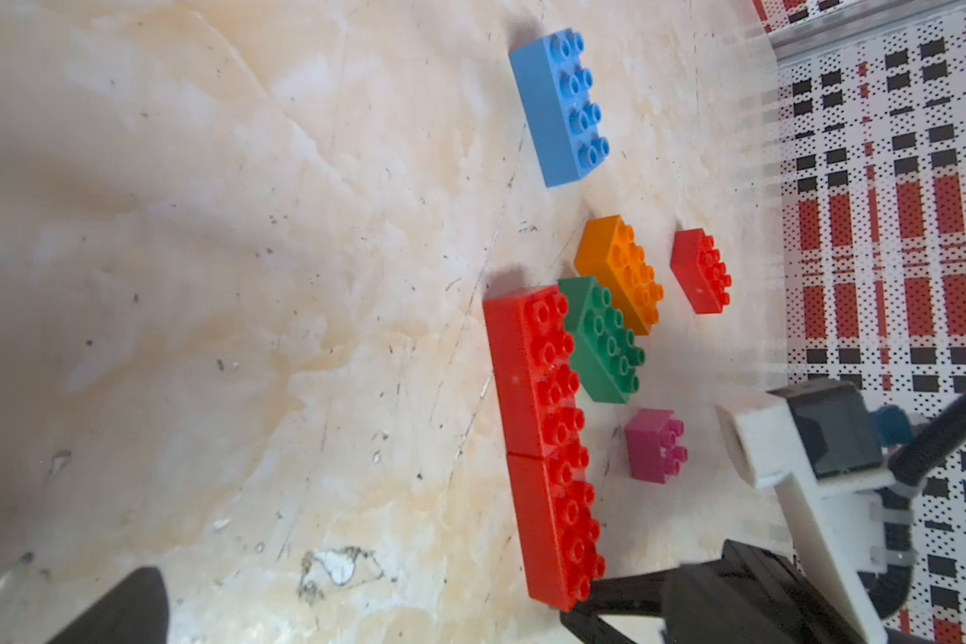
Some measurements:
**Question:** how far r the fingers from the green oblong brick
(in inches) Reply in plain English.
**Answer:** Estimated at 7.2 in.

